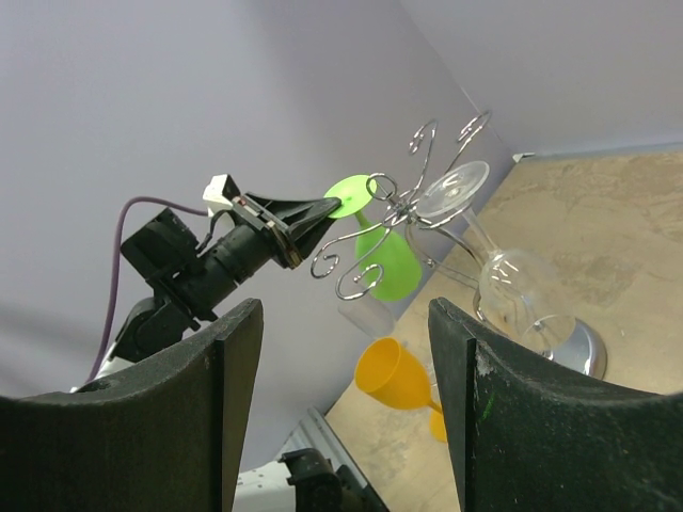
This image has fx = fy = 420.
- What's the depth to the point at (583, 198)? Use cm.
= 72.7
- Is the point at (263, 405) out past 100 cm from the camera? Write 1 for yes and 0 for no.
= 0
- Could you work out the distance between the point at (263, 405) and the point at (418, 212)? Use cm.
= 64.5
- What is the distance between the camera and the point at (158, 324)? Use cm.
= 44.5
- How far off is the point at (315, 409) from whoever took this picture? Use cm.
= 88.2
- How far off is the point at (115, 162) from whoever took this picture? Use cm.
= 70.2
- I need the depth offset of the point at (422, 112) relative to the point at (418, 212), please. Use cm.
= 53.5
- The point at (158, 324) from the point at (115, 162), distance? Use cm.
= 39.7
